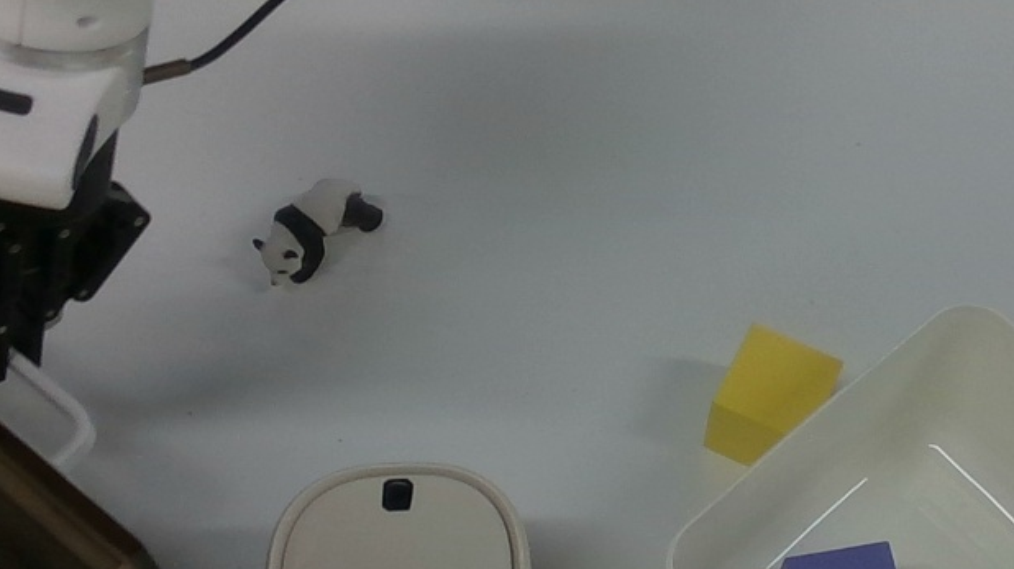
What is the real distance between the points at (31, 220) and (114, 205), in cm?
8.1
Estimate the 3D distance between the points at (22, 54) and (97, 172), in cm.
8.3
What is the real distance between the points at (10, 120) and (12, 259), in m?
0.122
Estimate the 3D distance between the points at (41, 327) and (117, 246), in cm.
5.7
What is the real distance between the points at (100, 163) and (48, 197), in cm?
8.0
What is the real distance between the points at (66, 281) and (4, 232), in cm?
5.2
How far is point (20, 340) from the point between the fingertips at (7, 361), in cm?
1.4
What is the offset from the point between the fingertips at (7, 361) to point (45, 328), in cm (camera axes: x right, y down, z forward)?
2.5, -1.6, -1.5
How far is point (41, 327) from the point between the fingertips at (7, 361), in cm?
3.5
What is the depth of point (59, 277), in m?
0.709
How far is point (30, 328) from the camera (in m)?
0.740
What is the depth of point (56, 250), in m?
0.690
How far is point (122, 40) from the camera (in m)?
0.593
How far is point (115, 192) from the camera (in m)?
0.722
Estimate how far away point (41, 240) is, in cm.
69.0
